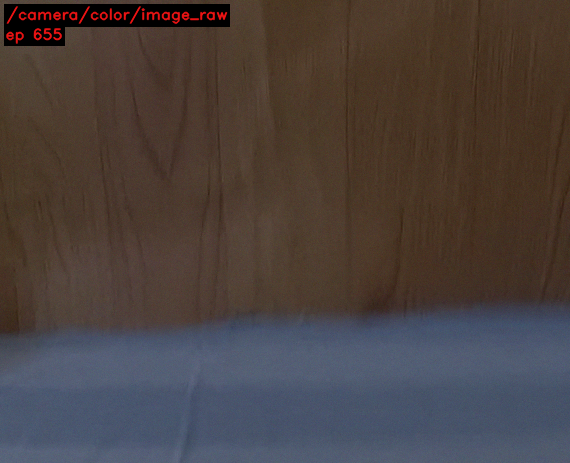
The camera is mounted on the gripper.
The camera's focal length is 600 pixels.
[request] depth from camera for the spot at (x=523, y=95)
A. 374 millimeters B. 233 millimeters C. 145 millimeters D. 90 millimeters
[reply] A
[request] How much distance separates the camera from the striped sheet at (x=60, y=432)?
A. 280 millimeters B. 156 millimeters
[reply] A
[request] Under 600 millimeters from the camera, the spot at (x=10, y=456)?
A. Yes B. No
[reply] A
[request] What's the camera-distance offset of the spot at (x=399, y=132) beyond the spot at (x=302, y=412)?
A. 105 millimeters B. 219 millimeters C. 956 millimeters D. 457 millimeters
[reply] A
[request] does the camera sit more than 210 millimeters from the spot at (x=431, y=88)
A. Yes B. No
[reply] A
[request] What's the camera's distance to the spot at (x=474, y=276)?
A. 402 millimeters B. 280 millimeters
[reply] A
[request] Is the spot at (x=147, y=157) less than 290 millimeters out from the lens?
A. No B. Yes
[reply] A
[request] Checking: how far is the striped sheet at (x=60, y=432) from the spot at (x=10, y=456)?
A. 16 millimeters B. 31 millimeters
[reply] B
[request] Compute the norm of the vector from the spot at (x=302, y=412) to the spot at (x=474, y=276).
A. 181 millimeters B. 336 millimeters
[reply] A
